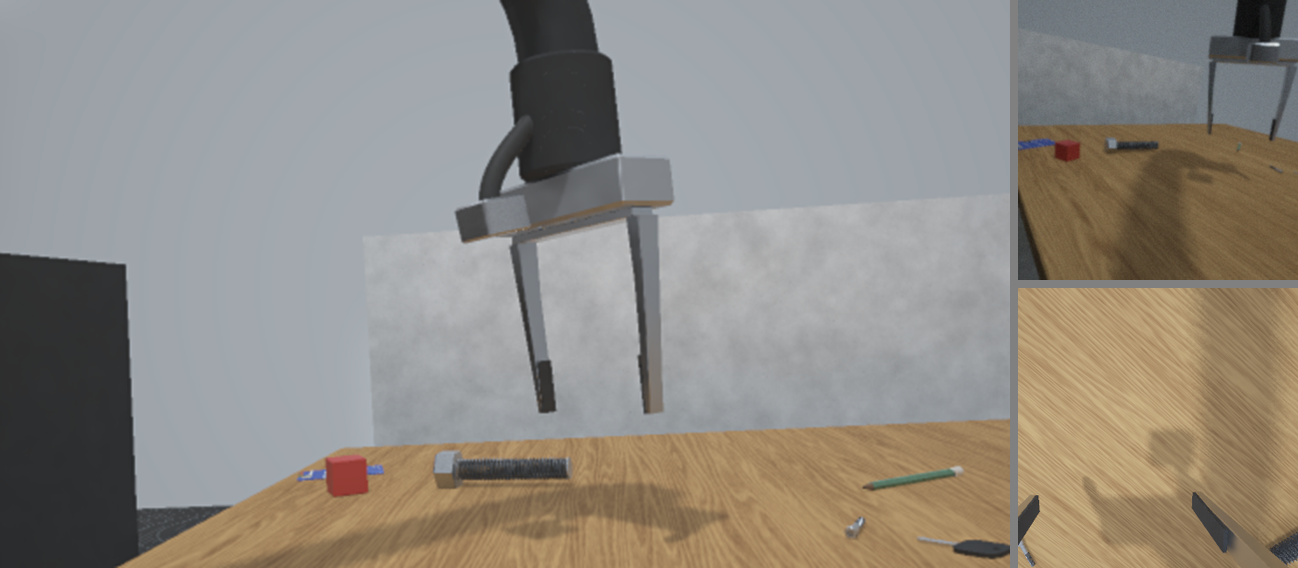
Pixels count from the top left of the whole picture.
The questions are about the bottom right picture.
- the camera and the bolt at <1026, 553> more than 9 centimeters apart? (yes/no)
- yes
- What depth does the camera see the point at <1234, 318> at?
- 20.1 centimeters
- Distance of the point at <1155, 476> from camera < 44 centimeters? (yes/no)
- yes
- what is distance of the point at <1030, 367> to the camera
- 17.0 centimeters
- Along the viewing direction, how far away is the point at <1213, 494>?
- 23.2 centimeters
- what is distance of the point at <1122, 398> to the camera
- 19.4 centimeters
